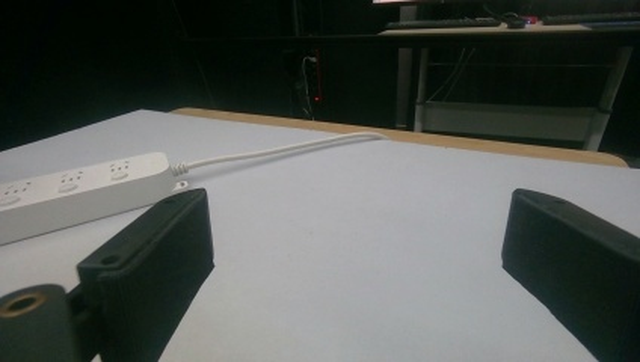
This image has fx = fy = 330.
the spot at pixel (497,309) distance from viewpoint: 8 in.
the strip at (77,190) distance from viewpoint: 12 in.
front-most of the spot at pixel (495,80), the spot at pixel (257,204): The spot at pixel (257,204).
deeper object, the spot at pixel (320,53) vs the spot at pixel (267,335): The spot at pixel (320,53).
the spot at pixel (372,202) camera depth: 12 in.
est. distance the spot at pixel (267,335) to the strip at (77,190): 9 in.
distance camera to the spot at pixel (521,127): 63 in.
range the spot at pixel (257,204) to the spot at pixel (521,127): 66 in.
